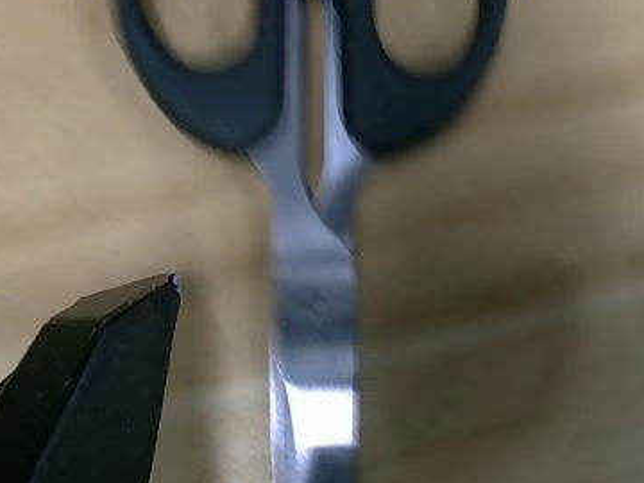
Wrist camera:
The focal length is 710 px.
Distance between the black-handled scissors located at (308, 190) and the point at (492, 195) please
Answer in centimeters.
A string stretched from the black-handled scissors located at (308, 190) to the point at (492, 195) would measure 3.1 cm.

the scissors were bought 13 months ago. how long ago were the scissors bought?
13 months ago

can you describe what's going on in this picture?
a pair of scissors with dark handles and shiny metal blades lies on a light brown surface, with the handles toward the top of the view. a black, pointed gripper finger pokes in from the lower left. the picture is a bit blurry, and a bright reflection shows on the metal.

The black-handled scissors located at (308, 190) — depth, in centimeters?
The depth of the black-handled scissors located at (308, 190) is 11.2 cm.

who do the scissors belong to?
i can't tell who owns them from the photo.

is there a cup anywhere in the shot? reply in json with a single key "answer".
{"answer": "no"}

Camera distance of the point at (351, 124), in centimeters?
The camera sees the point at (351, 124) at a depth of 11.4 cm.

